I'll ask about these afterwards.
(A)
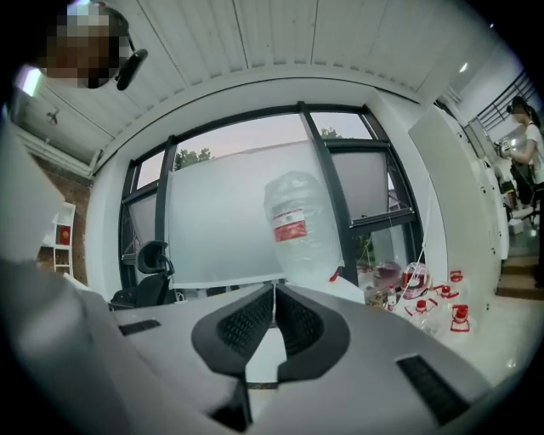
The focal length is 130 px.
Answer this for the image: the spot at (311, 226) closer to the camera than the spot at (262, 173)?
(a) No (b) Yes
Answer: (b)
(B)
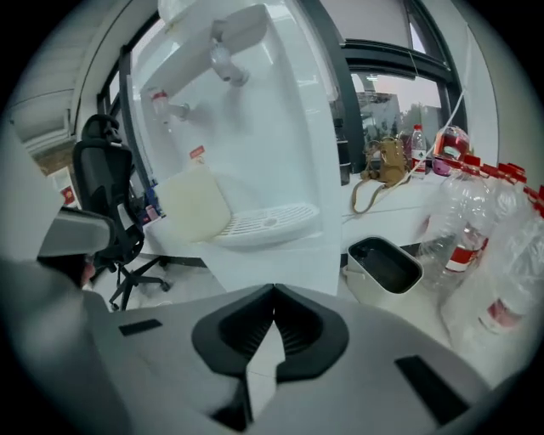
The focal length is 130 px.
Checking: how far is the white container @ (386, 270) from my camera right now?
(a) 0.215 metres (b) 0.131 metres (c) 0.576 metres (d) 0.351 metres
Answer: (d)
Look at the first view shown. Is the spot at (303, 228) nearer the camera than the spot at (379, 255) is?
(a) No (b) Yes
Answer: (b)
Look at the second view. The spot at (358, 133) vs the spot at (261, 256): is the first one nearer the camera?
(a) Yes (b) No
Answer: (b)
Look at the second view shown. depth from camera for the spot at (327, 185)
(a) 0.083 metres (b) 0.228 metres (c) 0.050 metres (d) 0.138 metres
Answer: (d)
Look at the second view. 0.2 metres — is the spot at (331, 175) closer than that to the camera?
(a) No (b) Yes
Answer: (b)
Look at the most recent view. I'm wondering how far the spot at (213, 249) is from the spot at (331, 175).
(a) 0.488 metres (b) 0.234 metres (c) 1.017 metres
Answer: (b)
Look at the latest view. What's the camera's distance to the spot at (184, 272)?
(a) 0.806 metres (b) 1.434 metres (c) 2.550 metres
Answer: (a)
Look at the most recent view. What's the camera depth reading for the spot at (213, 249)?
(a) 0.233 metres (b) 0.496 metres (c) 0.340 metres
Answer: (a)
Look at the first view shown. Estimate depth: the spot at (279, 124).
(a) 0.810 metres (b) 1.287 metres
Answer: (b)
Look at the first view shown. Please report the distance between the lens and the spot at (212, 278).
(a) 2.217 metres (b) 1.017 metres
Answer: (b)
